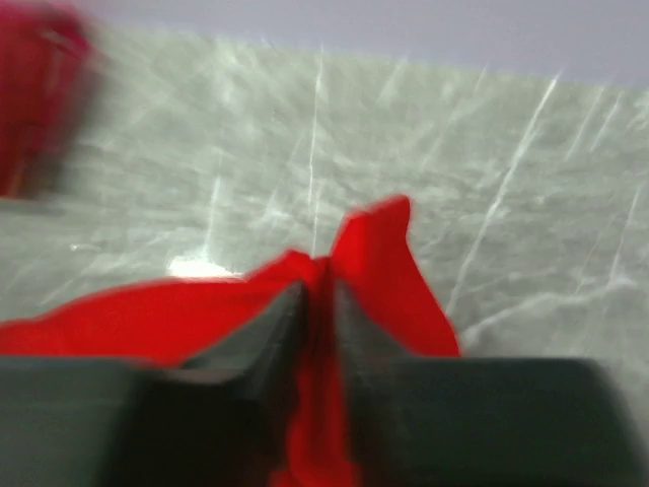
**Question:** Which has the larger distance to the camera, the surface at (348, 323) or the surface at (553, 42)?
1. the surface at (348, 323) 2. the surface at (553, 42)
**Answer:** 2

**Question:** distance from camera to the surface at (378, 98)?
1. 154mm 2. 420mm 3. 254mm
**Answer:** 2

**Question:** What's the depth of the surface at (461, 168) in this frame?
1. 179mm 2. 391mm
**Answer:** 2

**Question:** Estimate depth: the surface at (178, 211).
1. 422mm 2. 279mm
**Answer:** 1

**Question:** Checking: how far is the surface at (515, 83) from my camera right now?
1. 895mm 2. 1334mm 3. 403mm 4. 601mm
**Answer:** 3

